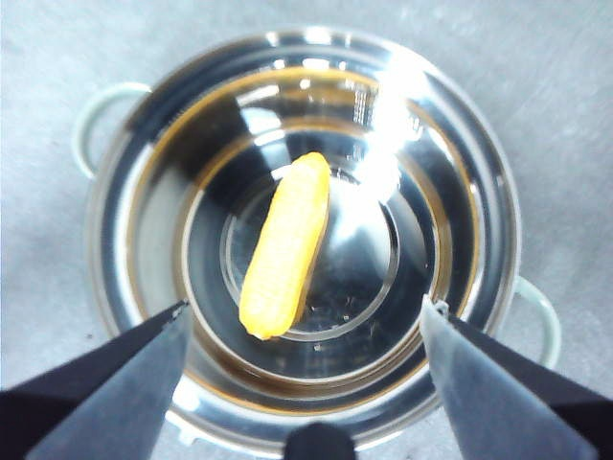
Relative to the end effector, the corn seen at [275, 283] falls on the left.
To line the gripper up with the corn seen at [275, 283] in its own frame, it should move 1.0 inches to the left and 2.2 inches down.
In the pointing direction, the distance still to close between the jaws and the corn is 5.2 inches.
